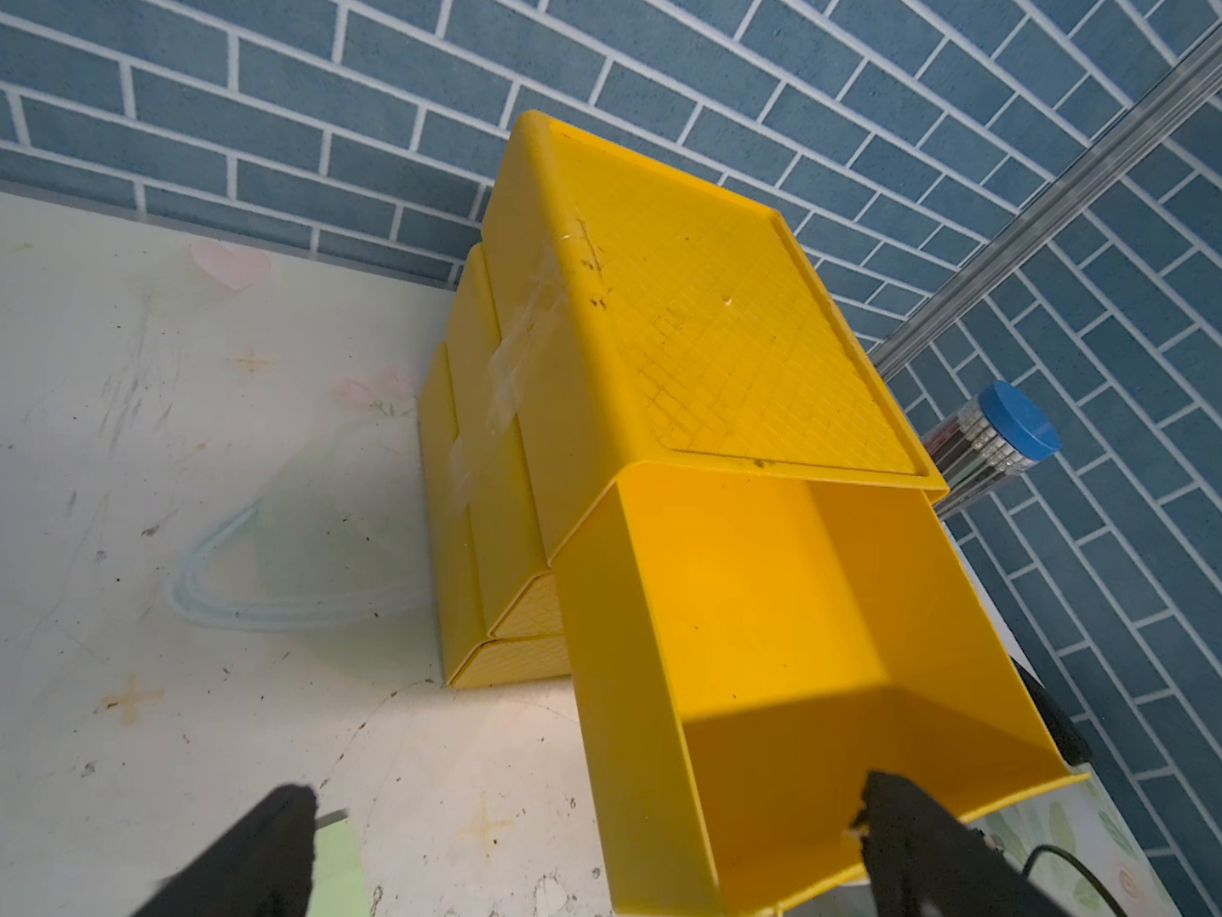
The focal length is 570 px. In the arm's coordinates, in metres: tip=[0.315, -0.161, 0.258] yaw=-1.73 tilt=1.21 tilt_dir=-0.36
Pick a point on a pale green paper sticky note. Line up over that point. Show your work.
Pale green paper sticky note: pixel (331, 904)
Going straight down, the gripper lands at: (339, 910)
Gap right in the picture ≈ -0.004 m
Gap up in the picture ≈ 0.001 m
Picture right, in the arm's axes = (cos(yaw), sin(yaw)) = (cos(-1.73), sin(-1.73)) = (-0.159, -0.987)
Picture up, in the arm's axes = (-sin(yaw), cos(yaw)) = (0.987, -0.159)
Move = gap right * picture right + gap up * picture up = -0.004 * (-0.159, -0.987) + 0.001 * (0.987, -0.159) = (0.002, 0.004) m
Goal = tip + move = (0.315, -0.161) + (0.002, 0.004) = (0.317, -0.157) m
Length of the move = sqrt(0.002^2 + 0.004^2) = 0.004 m
Already lined up (within 0.02 m)? 0.004 < 0.02, so yes
